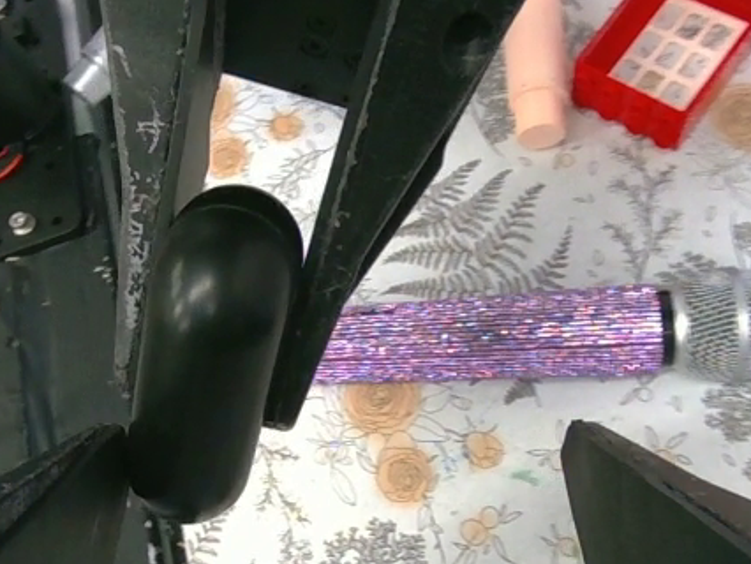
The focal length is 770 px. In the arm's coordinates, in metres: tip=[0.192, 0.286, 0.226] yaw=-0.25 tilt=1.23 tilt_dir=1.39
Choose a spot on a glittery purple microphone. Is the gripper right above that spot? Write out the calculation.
Glittery purple microphone: at (714, 328)
Where the gripper would land: (450, 547)
Gap right in the image ~ 0.118 m
Gap up in the image ~ 0.081 m
Image right, in the arm's axes = (cos(yaw), sin(yaw)) = (cos(-0.25), sin(-0.25)) = (0.969, -0.247)
Image up, in the arm's axes = (-sin(yaw), cos(yaw)) = (0.247, 0.969)
Move = gap right * image right + gap up * image up = 0.118 * (0.969, -0.247) + 0.081 * (0.247, 0.969) = (0.134, 0.049) m
New position = tip + move = (0.192, 0.286) + (0.134, 0.049) = (0.326, 0.335) m
Distance to move = sqrt(0.134**2 + 0.049**2) = 0.143 m
Lined up (within 0.02 m)? 0.143 >= 0.02, so no
